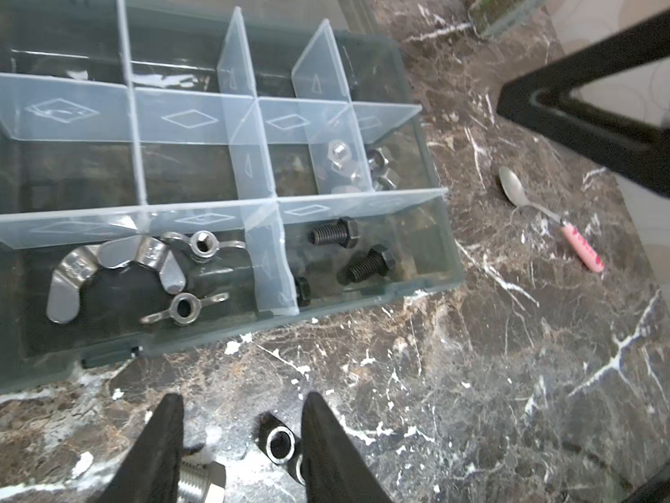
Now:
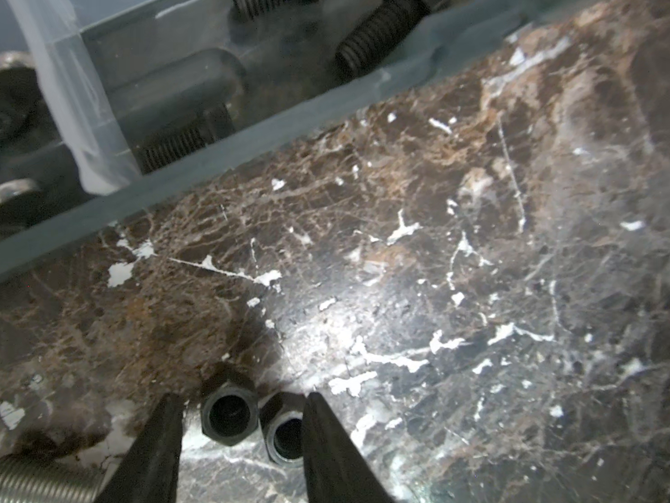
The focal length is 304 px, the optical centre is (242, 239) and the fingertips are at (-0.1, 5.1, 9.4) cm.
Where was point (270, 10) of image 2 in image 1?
[327, 244]
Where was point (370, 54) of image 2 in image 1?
[363, 274]
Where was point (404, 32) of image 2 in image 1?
[377, 270]
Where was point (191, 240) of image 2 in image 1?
[270, 338]
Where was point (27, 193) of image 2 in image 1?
[227, 299]
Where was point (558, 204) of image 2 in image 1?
[435, 365]
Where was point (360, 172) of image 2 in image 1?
[351, 325]
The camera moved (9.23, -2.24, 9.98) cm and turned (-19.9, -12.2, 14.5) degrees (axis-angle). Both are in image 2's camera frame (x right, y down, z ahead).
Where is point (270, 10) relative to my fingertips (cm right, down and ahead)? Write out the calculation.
In image 1: (327, 244)
Lens distortion: small
Corrected for the turn = (327, 244) rotated by (19.9, 12.2, -14.5) degrees = (395, 95)
Parallax in x = 395 - 270 = 125 px
Pixels from centre = 395 - 242 = 153 px
Depth = (focal length · move right - pixels from centre · move ahead) / parallax = (304 · 9.23 - 153 · 9.98) / 125 = (2805.92 - 1526.94) / 125 = 1278.98 / 125 = 10.2 cm
Right of the camera ≈ 1.0 cm
Down from the camera ≈ -7.2 cm
Offset = (right, down, depth) - fingertips = (1.0, -7.2, 10.2) - (-0.1, 5.1, 9.4) = (1.1, -12.3, 0.8) cm
Between the fingers? no
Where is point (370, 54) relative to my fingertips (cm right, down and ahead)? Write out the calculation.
In image 1: (363, 274)
Lens distortion: small
Corrected for the turn = (363, 274) rotated by (19.9, 12.2, -14.5) degrees = (445, 119)
Parallax in x = 445 - 370 = 75 px
Pixels from centre = 445 - 242 = 203 px
Depth = (focal length · move right - pixels from centre · move ahead) / parallax = (304 · 9.23 - 203 · 9.98) / 75 = (2805.92 - 2025.94) / 75 = 779.98 / 75 = 10.4 cm
Right of the camera ≈ 4.4 cm
Down from the camera ≈ -5.9 cm
Offset = (right, down, depth) - fingertips = (4.4, -5.9, 10.4) - (-0.1, 5.1, 9.4) = (4.5, -11.0, 1.0) cm
Between the fingers? no
